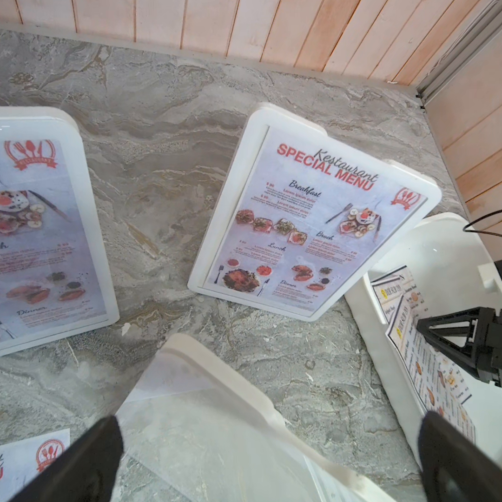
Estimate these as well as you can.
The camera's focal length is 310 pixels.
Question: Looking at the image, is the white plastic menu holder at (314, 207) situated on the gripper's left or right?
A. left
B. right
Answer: B

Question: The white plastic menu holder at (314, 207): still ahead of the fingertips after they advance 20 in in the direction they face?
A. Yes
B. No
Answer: B

